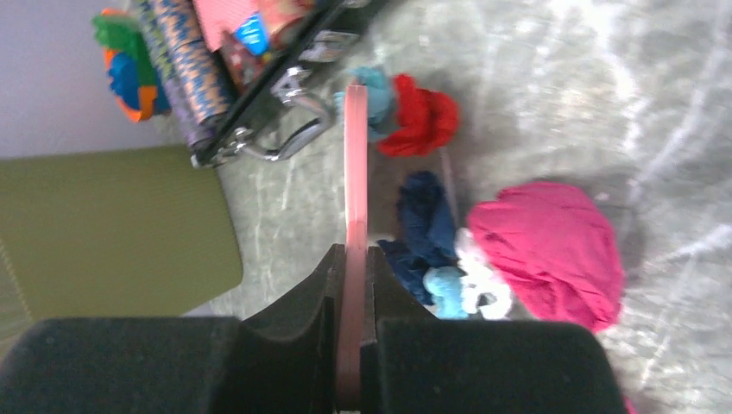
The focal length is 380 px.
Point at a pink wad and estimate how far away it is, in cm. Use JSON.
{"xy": [542, 230], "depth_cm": 15.3}
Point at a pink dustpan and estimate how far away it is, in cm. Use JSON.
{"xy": [346, 348], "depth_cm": 10.1}
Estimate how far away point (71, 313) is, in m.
0.340
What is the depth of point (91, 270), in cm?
35.1
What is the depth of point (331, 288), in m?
0.101
